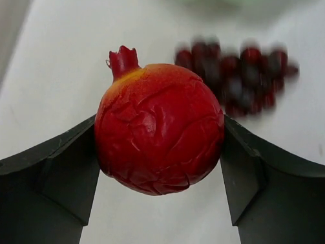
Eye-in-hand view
Q: For a two-finger grasp, how wide is the red fruit located at (159, 121)?
Options: 5.8 cm | 2.8 cm | 12.3 cm
A: 5.8 cm
Q: How far does the red fruit located at (159, 121) lie from the point of view of this shot?
Options: 18.2 cm | 10.1 cm
A: 10.1 cm
